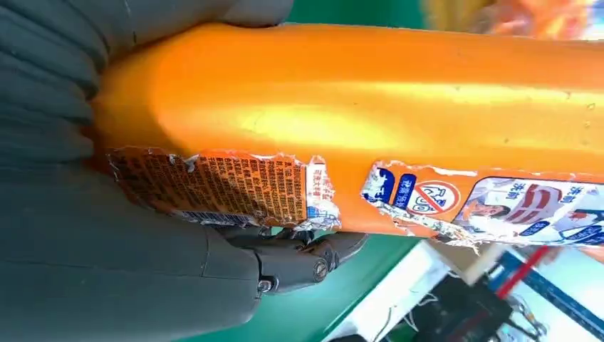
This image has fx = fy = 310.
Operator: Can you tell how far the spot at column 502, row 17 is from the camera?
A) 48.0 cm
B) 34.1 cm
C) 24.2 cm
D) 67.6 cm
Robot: B)
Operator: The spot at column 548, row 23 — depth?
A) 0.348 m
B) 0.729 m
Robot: A)
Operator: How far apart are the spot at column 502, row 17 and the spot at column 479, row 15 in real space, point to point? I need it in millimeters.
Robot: 26 mm.
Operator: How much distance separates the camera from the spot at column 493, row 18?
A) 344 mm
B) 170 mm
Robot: A)
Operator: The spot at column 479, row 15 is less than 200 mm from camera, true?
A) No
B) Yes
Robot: A)
